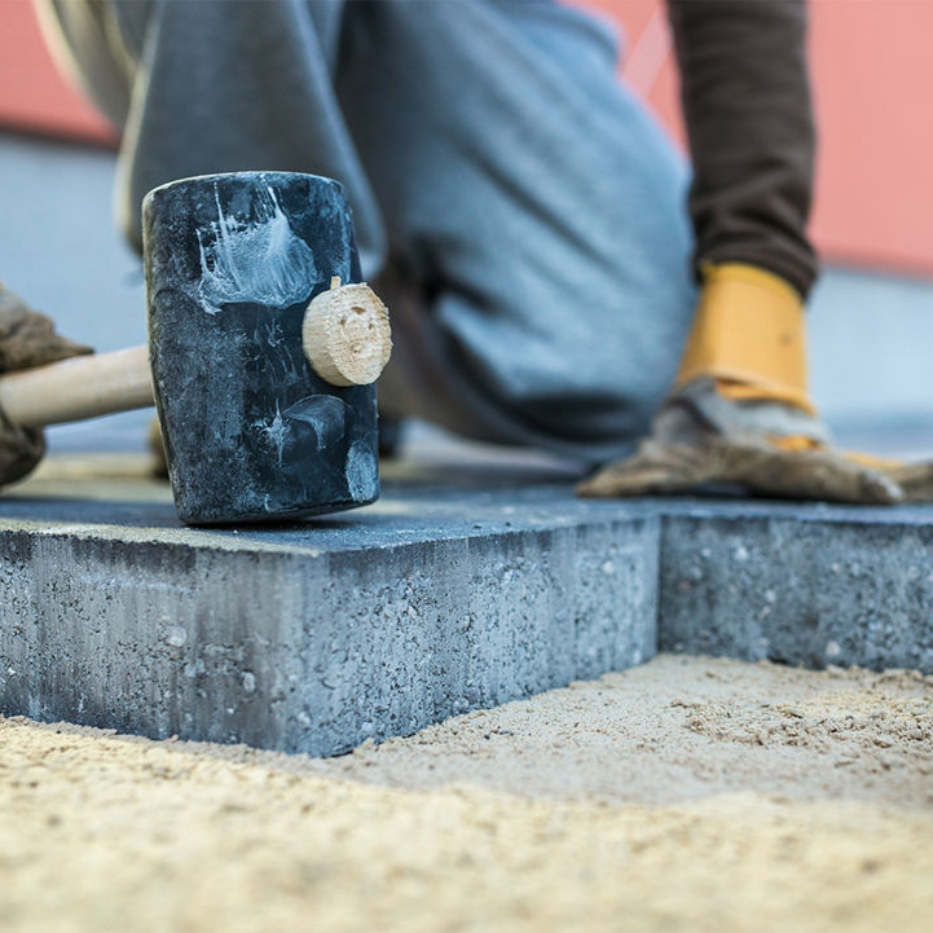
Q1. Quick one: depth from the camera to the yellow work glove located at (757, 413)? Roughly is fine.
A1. 0.78 m

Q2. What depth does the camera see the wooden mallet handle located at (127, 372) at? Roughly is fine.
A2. 0.61 m

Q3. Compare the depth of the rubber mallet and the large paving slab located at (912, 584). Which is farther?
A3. the large paving slab

